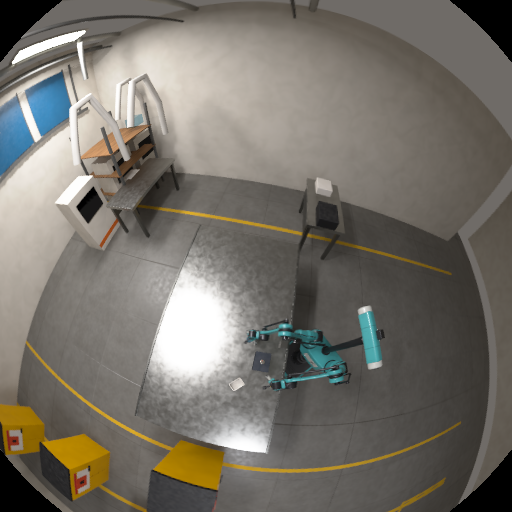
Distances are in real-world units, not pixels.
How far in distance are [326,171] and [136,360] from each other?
195.83 inches

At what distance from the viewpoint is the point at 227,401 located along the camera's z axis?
1.411 metres

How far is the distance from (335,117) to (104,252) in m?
5.158

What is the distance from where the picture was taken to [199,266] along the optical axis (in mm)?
2139

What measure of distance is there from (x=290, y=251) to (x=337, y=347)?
132.0 centimetres

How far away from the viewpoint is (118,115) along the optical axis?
7.614 ft

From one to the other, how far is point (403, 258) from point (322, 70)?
4.158 meters

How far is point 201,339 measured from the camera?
67.48 inches

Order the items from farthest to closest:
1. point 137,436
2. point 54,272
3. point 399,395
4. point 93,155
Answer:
point 54,272 > point 93,155 > point 399,395 > point 137,436

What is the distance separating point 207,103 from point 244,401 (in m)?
4.624

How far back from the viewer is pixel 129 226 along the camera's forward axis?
3.447 metres

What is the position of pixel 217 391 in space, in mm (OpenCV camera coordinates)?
(-355, 1250, 1456)

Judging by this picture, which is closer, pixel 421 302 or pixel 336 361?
pixel 336 361

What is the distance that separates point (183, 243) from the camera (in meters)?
3.315

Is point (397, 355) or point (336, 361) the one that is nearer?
point (336, 361)

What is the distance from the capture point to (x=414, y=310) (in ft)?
9.423

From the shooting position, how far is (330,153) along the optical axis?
336.5cm

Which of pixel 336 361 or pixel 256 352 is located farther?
pixel 256 352

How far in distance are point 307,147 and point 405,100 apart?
7.531ft

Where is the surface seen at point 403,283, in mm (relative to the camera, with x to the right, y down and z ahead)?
(3079, 574, 3191)

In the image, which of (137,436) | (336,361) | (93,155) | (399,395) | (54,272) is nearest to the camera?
(336,361)

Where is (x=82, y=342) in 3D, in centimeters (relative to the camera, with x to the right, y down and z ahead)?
(-295.8, 147.5, 210.9)

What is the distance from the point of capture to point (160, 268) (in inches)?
118.64
